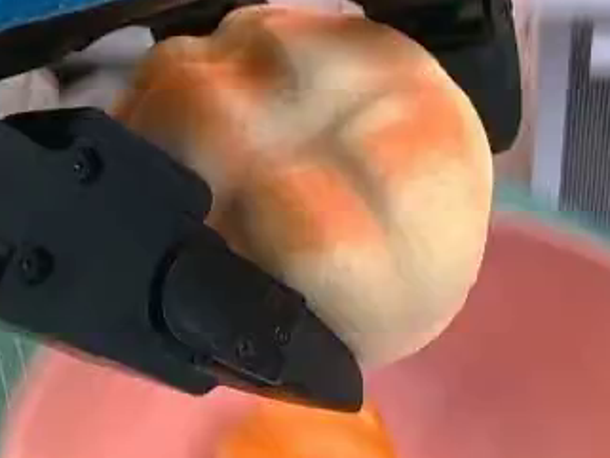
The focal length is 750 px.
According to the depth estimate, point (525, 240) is 26 cm from the camera.
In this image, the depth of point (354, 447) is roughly 23 cm.
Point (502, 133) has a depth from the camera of 14 cm.
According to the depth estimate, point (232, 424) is 25 cm from the camera.
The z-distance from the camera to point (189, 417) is 25 cm.
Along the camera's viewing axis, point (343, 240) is 11 cm out.
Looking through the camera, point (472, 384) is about 28 cm away.
